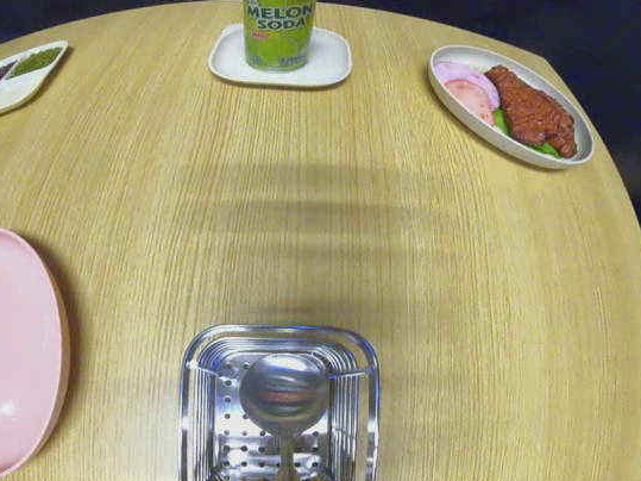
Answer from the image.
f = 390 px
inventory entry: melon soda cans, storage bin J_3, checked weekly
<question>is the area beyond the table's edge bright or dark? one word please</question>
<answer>dark</answer>
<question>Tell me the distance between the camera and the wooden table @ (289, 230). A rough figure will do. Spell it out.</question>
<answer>Twenty-seven centimetres</answer>
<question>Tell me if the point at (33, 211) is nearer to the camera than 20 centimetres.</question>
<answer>Nope</answer>
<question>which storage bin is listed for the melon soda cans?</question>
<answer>the melon soda cans are listed in storage bin J_3.</answer>
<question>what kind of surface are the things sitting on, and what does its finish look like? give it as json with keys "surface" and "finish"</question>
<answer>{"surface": "table", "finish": "light wood grain"}</answer>
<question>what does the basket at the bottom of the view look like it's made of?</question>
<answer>it looks like it's made of shiny metal.</answer>
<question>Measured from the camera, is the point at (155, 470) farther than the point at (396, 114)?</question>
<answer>Nope</answer>
